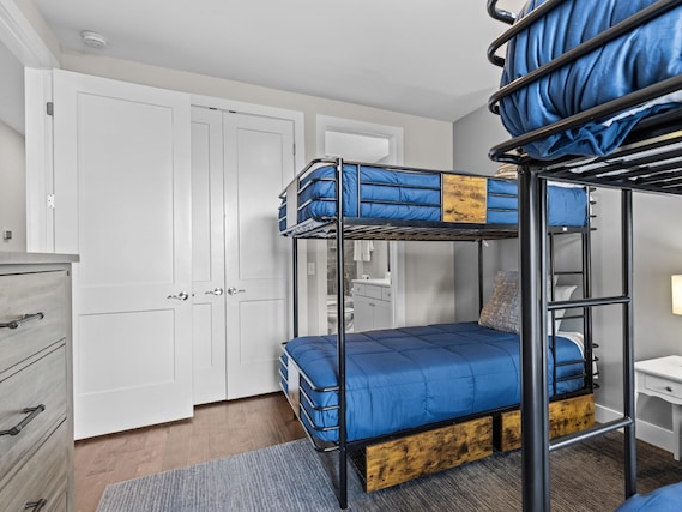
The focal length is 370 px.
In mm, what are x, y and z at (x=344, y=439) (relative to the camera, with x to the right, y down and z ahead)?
(19, 854, 1732)

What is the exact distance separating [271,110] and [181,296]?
5.71 feet

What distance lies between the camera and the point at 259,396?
10.6ft

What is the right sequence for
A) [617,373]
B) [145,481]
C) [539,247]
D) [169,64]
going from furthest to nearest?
[169,64]
[617,373]
[145,481]
[539,247]

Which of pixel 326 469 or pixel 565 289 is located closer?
pixel 326 469

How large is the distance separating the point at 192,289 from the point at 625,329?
2.83m

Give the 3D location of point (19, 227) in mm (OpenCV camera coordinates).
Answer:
(-2710, -243, 3239)

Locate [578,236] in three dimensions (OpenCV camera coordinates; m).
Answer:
(1.77, -0.14, 2.71)

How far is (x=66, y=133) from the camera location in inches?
99.2

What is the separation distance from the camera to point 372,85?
3205mm

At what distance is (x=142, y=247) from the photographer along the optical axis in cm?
269

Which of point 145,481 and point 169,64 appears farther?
point 169,64

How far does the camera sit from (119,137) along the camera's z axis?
8.70ft

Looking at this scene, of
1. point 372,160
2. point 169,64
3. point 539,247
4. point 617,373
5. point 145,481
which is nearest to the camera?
point 539,247

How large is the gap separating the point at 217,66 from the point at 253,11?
0.79 m

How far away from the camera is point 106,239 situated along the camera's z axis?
261cm

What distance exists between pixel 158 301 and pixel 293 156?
5.40 ft

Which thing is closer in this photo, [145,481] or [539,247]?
[539,247]

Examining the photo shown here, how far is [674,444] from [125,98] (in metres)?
4.07

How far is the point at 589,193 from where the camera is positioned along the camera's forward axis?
2.49 metres

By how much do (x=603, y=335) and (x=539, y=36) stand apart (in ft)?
8.72

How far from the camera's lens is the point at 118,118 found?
2648mm

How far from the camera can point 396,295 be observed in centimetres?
383
